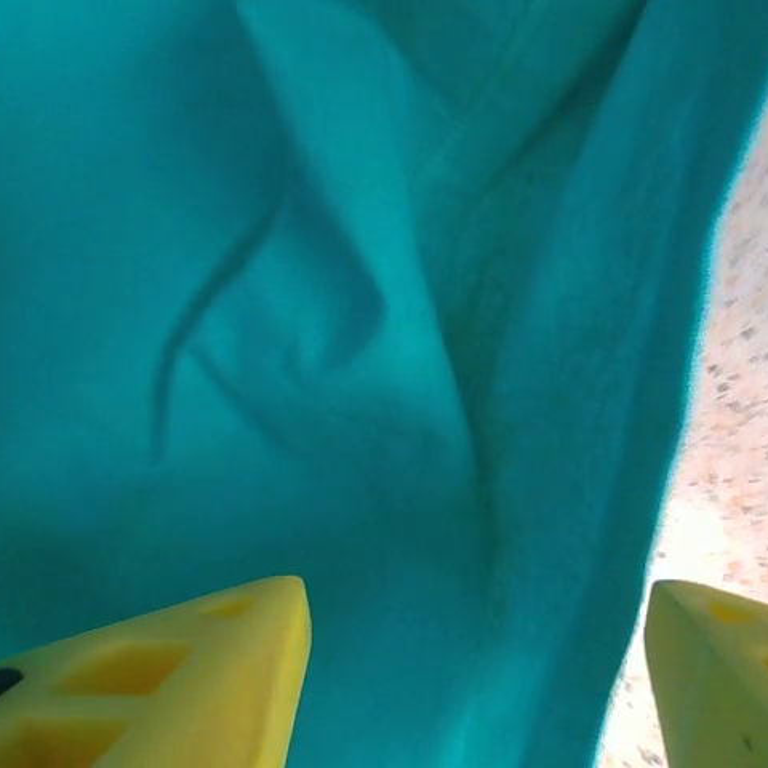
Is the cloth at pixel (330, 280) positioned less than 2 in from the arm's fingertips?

no

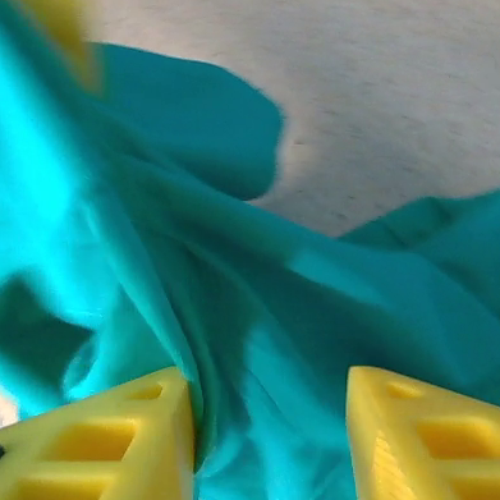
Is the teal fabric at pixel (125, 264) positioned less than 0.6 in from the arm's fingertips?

no

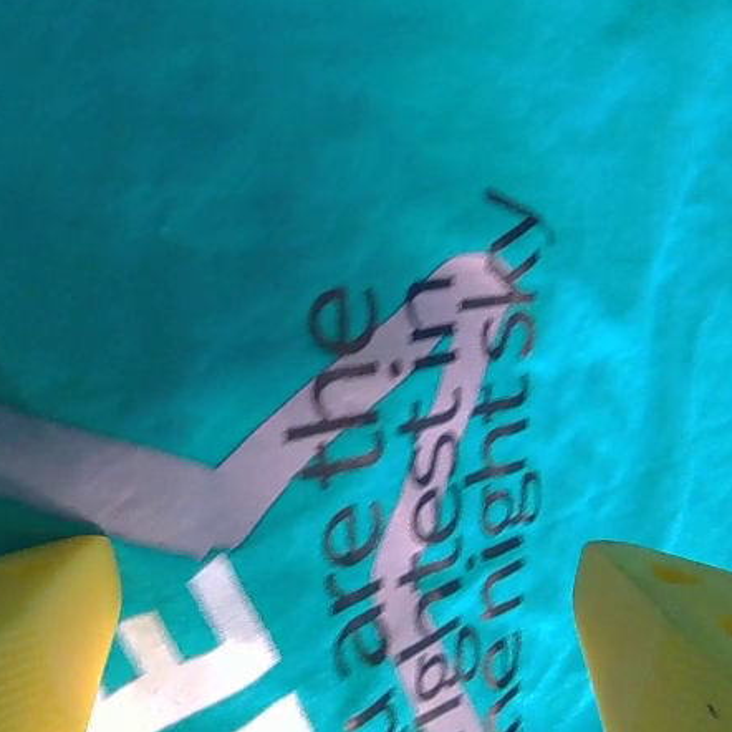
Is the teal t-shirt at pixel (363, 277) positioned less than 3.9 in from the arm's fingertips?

yes

